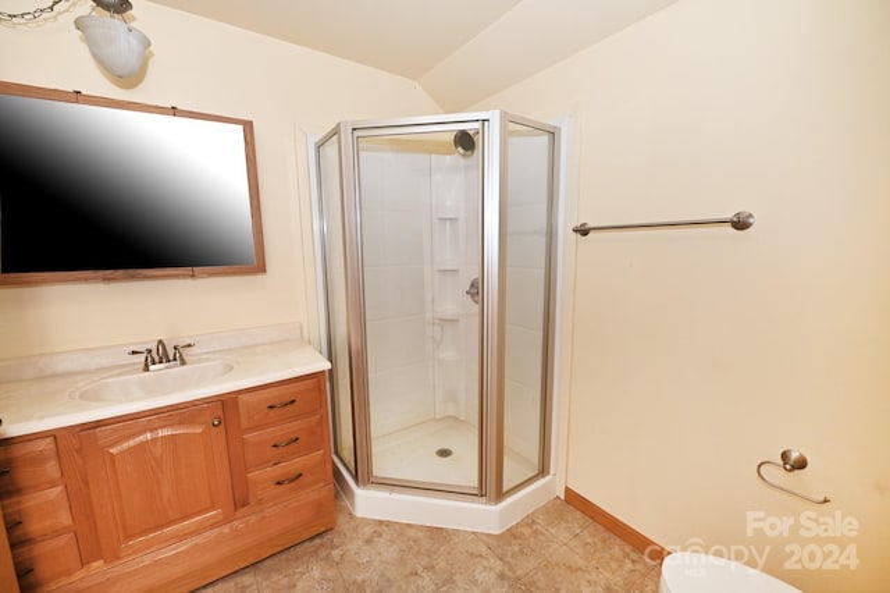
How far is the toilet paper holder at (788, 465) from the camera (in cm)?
110.2
